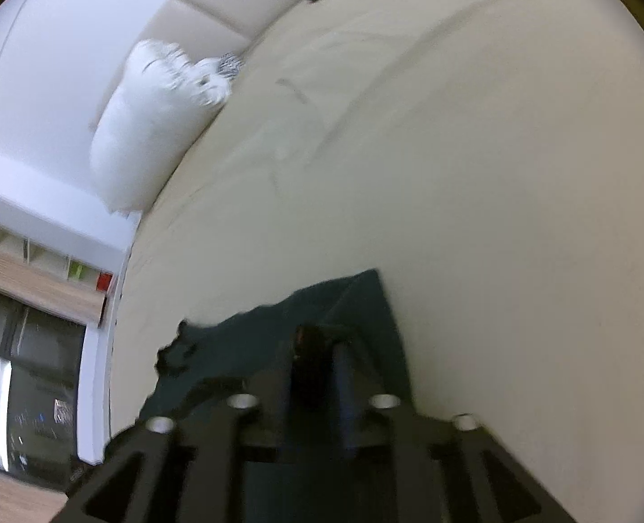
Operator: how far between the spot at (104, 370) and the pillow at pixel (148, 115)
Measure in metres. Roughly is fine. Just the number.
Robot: 1.46
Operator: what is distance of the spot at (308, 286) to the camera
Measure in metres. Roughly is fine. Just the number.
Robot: 0.17
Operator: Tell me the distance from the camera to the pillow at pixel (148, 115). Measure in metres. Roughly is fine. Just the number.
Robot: 0.65
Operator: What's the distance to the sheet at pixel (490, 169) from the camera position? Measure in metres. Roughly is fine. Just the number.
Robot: 0.12
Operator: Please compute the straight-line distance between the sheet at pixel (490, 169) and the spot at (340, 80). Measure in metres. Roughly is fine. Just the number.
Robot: 0.22
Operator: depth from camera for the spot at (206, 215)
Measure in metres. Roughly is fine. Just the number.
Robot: 0.38
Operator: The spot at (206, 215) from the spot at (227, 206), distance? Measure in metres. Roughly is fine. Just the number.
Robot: 0.07
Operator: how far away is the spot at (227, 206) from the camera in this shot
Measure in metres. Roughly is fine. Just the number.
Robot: 0.34
